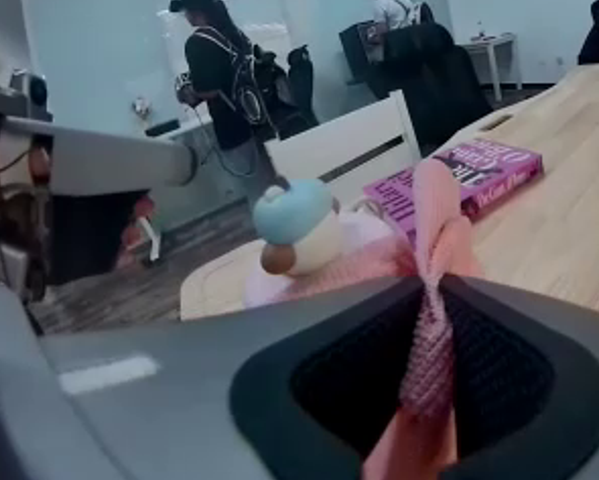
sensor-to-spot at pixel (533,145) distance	41.0 centimetres
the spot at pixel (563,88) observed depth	55.7 centimetres
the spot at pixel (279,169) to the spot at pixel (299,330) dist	56.7 centimetres
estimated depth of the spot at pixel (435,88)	103.1 centimetres
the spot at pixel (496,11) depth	227.9 centimetres
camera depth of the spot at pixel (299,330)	8.6 centimetres
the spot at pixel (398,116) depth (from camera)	69.0 centimetres
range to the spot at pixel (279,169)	62.9 centimetres
